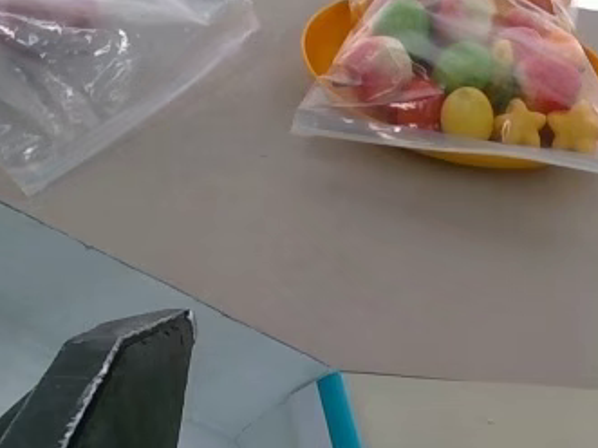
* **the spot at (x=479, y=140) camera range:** 357 mm
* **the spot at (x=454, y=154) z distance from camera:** 364 mm
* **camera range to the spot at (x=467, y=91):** 362 mm
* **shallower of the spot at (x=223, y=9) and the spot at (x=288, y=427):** The spot at (x=288, y=427)
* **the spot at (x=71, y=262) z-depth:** 191 mm
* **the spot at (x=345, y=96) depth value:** 373 mm
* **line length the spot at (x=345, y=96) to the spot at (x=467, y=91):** 61 mm
